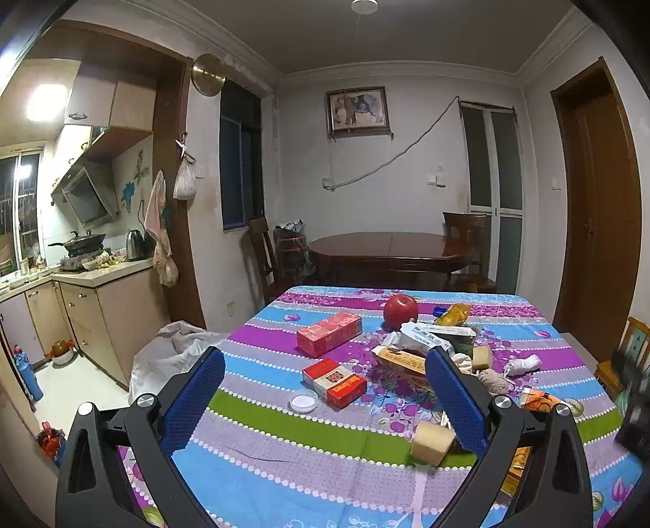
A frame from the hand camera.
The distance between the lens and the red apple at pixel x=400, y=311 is 0.51 m.
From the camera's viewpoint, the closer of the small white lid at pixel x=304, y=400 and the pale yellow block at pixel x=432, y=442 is the pale yellow block.
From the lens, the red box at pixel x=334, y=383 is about 0.35 m away.
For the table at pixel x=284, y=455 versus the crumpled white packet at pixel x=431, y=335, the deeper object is the crumpled white packet.
